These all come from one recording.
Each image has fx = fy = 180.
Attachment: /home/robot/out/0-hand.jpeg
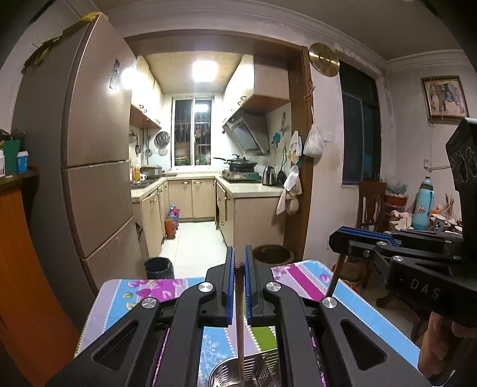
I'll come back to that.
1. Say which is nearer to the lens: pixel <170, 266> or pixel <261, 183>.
pixel <170, 266>
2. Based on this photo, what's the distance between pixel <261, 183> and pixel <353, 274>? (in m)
approximately 1.35 meters
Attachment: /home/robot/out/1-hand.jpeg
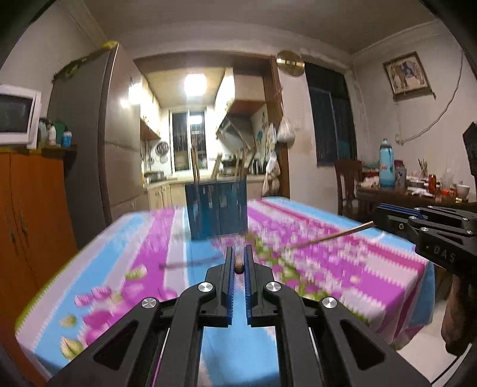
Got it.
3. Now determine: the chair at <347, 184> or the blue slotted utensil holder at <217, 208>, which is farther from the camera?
the chair
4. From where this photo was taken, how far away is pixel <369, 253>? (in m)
approximately 0.28 meters
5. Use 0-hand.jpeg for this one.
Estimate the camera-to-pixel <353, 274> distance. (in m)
approximately 1.39 meters
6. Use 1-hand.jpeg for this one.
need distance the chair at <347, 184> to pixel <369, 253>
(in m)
approximately 1.90 meters
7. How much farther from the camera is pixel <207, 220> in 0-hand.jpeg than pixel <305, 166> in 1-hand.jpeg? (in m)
1.37 meters
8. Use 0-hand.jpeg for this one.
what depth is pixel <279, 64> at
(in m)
approximately 1.34 meters
